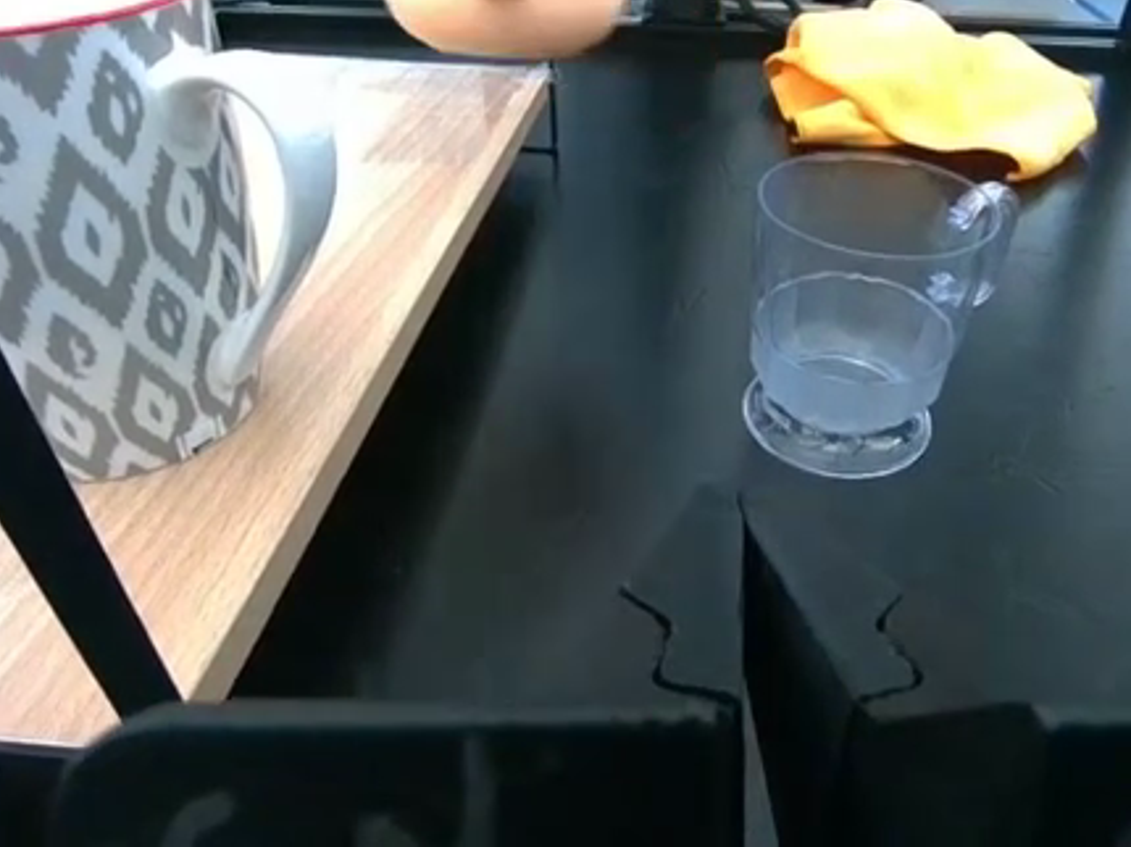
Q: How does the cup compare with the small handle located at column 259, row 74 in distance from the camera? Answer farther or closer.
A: farther
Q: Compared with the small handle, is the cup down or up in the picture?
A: down
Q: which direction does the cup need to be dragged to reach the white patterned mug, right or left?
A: left
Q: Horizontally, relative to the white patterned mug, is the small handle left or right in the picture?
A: right
